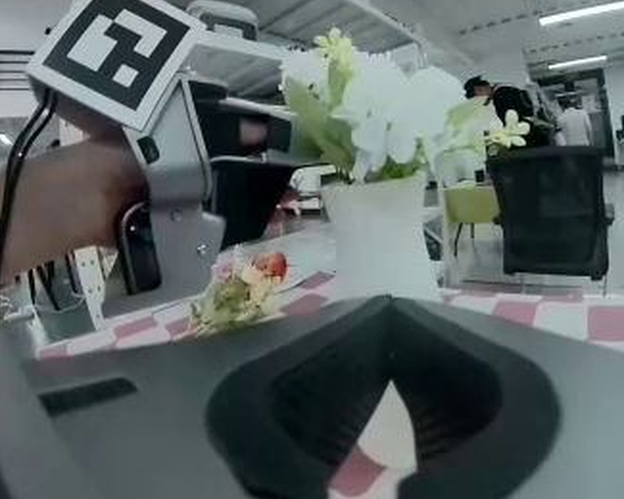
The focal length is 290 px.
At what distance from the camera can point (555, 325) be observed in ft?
1.01

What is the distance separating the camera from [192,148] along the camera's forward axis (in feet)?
0.45

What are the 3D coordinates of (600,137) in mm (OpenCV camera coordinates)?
(4831, -1608, 3091)

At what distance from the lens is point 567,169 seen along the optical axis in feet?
2.58

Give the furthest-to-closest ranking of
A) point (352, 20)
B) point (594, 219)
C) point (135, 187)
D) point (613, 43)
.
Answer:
point (613, 43) → point (352, 20) → point (594, 219) → point (135, 187)

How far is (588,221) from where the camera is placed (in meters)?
0.83

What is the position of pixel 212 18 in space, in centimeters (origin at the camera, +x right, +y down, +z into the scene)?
(-42.2, -79.3, 85.7)

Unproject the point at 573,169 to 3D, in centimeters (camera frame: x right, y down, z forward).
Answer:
(96.2, -24.1, 77.1)

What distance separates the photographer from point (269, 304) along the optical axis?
0.60 m

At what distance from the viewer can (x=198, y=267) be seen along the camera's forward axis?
0.17 meters

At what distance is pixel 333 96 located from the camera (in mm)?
146

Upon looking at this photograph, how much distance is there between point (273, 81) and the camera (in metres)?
1.21

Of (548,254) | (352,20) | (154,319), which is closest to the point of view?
(154,319)

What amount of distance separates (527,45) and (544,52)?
0.57 m

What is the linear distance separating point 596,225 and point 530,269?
0.36m

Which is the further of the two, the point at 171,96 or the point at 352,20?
the point at 352,20

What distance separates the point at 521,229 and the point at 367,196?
125.7 cm

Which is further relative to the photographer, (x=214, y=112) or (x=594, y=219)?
(x=594, y=219)

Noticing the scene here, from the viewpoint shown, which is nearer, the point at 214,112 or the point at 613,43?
the point at 214,112

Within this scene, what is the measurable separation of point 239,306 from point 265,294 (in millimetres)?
49

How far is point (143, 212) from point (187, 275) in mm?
41

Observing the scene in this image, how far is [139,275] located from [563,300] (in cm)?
49.8

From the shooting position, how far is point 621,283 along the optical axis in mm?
1260
